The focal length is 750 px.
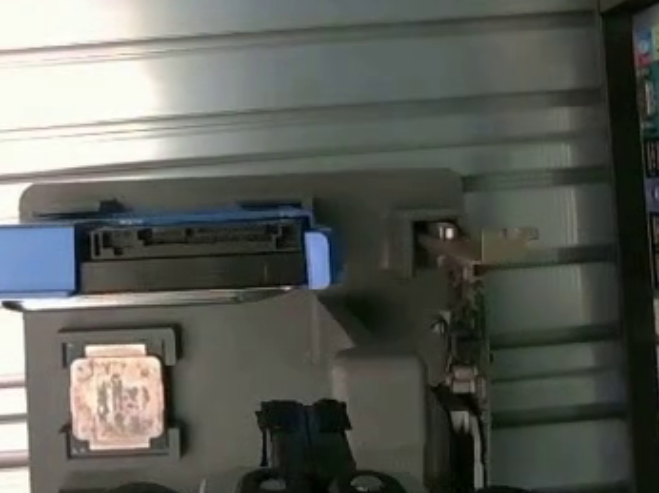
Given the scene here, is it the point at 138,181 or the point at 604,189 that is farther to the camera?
the point at 604,189

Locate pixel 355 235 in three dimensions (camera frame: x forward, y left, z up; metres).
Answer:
(0.369, -0.012, 0.006)

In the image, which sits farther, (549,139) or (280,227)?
(549,139)

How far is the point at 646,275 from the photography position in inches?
14.83

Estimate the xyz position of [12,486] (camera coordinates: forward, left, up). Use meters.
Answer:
(0.367, 0.157, -0.119)

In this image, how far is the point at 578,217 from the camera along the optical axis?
0.389m

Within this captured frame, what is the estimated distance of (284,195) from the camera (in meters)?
0.366

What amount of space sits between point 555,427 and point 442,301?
87 mm

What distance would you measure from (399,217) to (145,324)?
13.1cm

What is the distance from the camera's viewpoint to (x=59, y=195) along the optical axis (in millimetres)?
355

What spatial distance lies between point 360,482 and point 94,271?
0.128m

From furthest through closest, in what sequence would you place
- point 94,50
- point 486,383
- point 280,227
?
point 94,50
point 486,383
point 280,227

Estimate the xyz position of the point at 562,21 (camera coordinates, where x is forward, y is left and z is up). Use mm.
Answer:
(381, -117, 113)

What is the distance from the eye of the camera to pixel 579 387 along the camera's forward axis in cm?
39.5

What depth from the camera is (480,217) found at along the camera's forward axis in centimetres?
38.4

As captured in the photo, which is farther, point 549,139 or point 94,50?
point 549,139

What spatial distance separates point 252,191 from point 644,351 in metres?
0.204

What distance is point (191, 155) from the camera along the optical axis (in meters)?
0.365

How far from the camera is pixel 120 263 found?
21.4cm

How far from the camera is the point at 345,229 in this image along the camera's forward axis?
0.368 metres

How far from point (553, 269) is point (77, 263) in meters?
0.256

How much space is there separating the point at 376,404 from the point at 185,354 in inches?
6.04

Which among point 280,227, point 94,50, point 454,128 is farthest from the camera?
point 454,128
